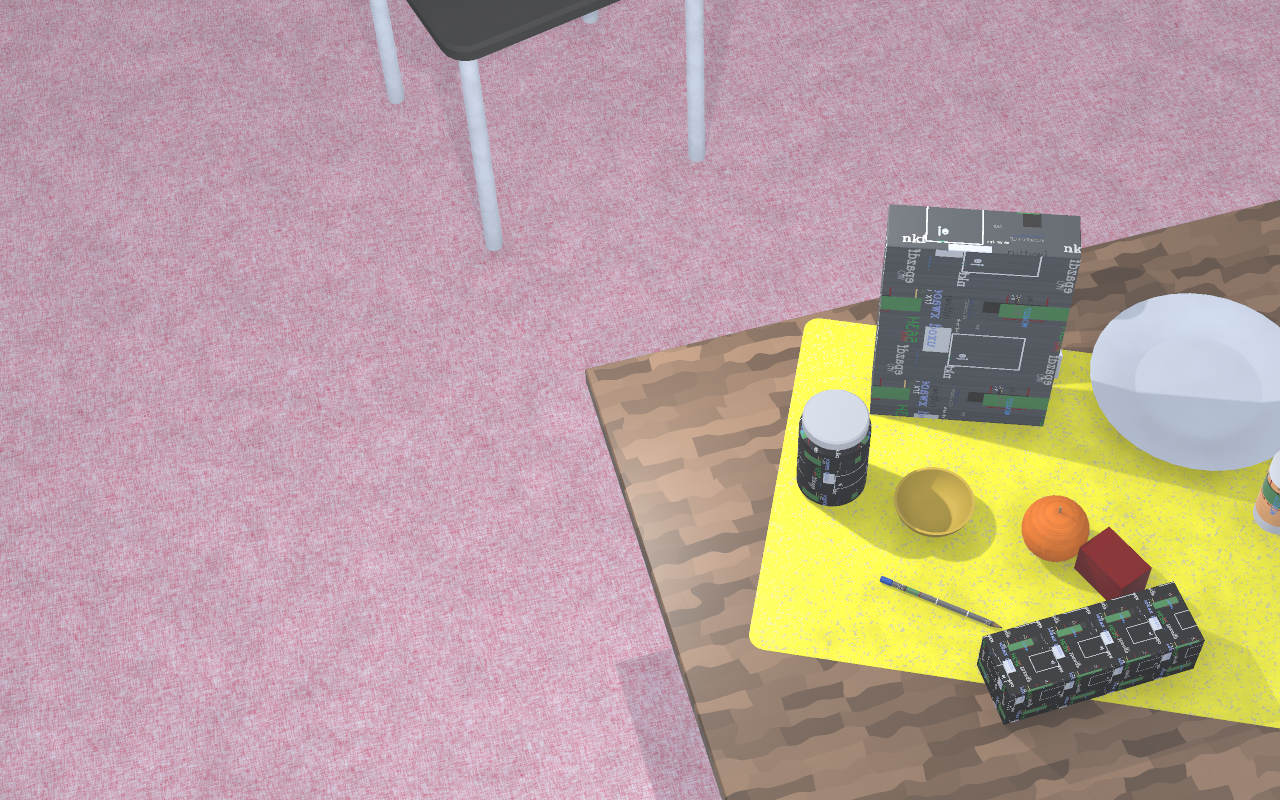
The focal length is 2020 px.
Question: What's the camera depth reading for the jar at (x=833, y=447) in feet? Roughly is fine.
Answer: 7 feet

Question: Tell me how far into the scene the box at (x=972, y=313) sits, measured from the camera. (Unit: feet) Roughly is fine.
Answer: 7 feet

Question: Is the gap between the camera and the pencil at (x=938, y=602) smaller than 4 feet?
Answer: no

Question: Need depth of the plate at (x=1192, y=380) from the camera. (Unit: feet) Roughly is fine.
Answer: 8 feet

